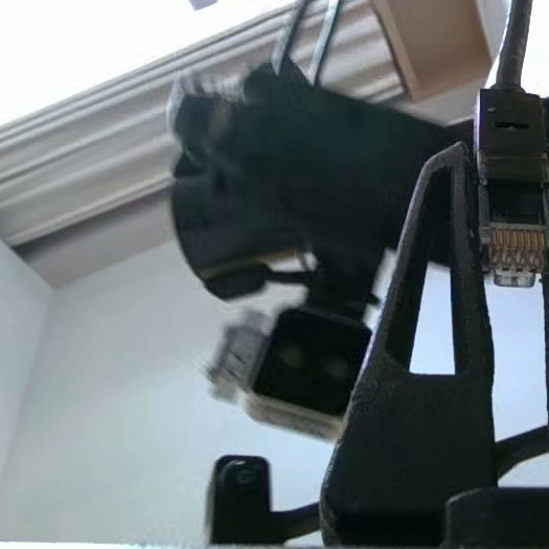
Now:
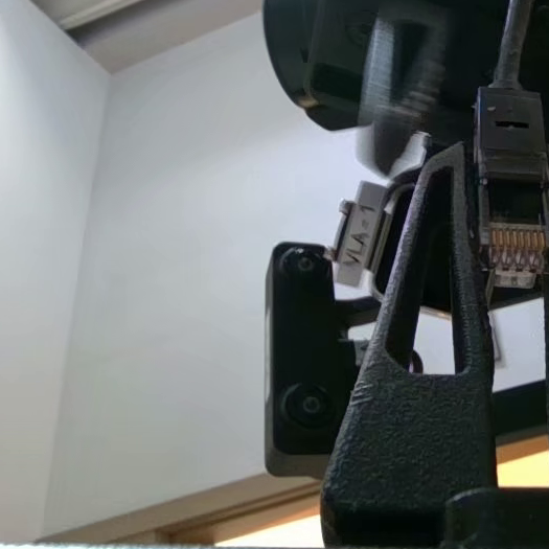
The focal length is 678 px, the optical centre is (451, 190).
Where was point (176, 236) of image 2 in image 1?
[107, 462]
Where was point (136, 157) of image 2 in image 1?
[71, 375]
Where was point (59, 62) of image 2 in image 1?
[1, 277]
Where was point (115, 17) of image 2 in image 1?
[65, 232]
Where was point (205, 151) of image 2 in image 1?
[146, 365]
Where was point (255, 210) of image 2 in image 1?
[196, 428]
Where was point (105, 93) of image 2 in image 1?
[45, 309]
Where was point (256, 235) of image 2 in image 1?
[196, 456]
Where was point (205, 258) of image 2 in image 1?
[138, 485]
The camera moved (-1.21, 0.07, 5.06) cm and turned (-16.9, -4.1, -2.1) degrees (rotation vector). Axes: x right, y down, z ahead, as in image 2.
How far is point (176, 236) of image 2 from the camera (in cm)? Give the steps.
Same point in image 1: (107, 462)
Lens distortion: small
With the camera's turn undone = (107, 462) rotated by (16.9, 4.1, 2.1) degrees = (181, 234)
Shift in x = 181 - 176 = 5 px, too small to triangulate
Depth by eye: about 227.9 cm
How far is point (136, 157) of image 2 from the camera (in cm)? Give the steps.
Same point in image 1: (71, 375)
Lens distortion: small
With the camera's turn undone = (71, 375) rotated by (16.9, 4.1, 2.1) degrees = (141, 156)
Shift in x = 141 - 136 = 5 px, too small to triangulate
Depth by eye: about 257.1 cm
